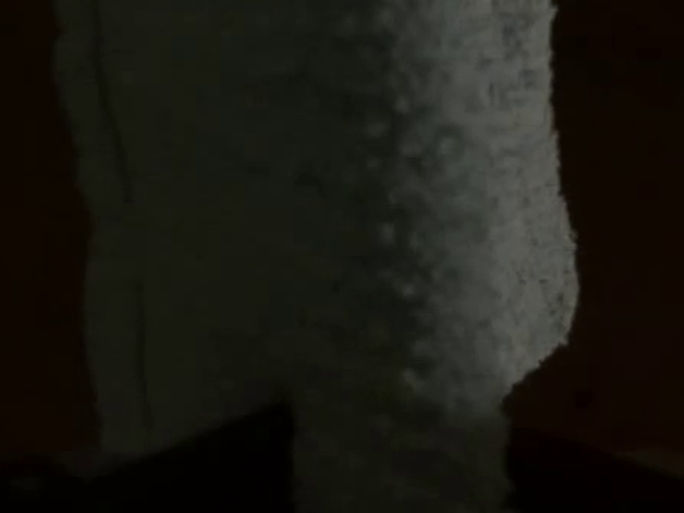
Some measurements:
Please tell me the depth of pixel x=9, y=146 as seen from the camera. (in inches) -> 11.1
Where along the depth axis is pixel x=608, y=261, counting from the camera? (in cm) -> 30.8
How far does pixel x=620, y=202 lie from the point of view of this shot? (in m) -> 0.302
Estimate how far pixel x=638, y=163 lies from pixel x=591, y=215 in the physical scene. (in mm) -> 17
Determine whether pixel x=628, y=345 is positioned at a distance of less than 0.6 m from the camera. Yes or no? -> yes
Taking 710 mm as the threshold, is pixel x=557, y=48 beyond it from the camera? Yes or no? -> no
